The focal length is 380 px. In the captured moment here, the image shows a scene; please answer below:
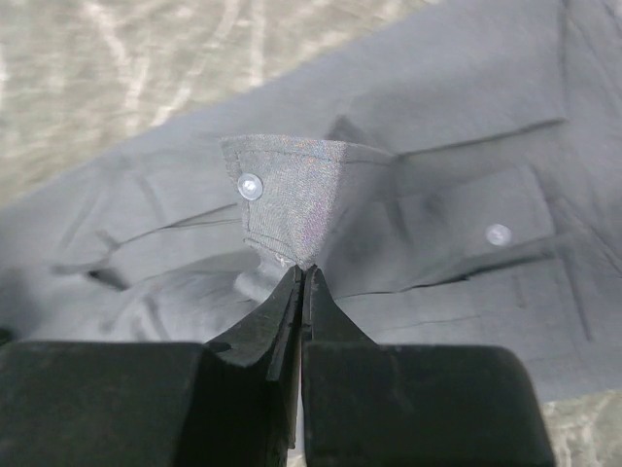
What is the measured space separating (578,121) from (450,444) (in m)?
0.25

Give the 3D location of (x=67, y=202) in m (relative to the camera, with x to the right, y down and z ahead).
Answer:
(-0.215, -0.024, 0.323)

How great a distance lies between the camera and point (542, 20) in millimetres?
226

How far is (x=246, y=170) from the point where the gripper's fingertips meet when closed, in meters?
0.05

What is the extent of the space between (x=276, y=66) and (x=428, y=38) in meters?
0.10

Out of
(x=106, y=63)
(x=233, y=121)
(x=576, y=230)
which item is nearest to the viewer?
(x=576, y=230)

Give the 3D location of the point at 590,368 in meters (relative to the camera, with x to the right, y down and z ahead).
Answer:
(0.163, 0.082, 0.226)

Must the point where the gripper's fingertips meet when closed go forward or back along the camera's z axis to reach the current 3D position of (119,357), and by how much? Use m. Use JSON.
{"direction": "back", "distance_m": 0.116}

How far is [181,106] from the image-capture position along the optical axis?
0.29 m

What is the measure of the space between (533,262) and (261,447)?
0.21 m

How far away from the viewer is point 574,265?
0.730 ft

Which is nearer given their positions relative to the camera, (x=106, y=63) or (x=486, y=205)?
(x=486, y=205)

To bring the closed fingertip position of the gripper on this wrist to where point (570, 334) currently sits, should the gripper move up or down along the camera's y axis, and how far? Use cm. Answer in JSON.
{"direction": "down", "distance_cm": 4.3}

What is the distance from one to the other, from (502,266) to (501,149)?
7.2cm

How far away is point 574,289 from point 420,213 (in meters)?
0.10

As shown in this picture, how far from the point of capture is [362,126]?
255 millimetres

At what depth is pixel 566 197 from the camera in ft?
0.73

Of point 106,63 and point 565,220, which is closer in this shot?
point 565,220

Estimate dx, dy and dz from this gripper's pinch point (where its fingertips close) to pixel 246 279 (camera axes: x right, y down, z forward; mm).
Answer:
(-38, 10, 79)

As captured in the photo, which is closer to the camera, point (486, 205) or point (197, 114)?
point (486, 205)

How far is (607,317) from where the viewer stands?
222mm

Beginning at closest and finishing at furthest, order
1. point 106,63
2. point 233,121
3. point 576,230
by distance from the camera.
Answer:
point 576,230 → point 233,121 → point 106,63

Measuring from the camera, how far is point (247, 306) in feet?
0.91

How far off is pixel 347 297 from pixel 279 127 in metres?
0.13

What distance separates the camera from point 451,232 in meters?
0.24

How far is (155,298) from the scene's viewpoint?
11.76 inches

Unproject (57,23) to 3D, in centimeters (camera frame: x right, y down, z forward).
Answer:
(-22.1, -17.5, 31.9)
